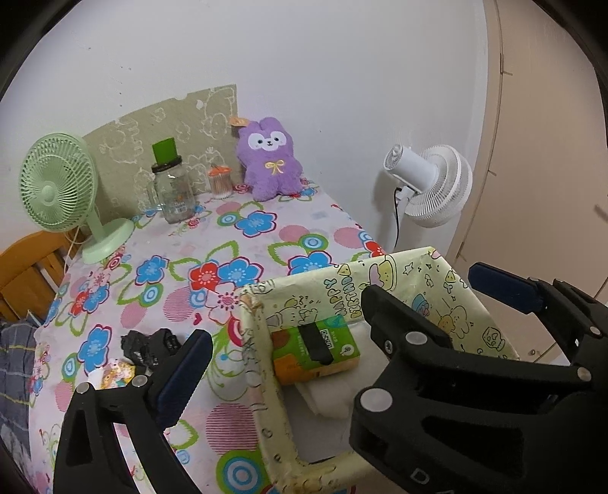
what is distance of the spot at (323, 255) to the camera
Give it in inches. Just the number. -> 14.3
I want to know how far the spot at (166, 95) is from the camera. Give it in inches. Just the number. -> 14.8
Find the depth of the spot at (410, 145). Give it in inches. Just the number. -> 28.4
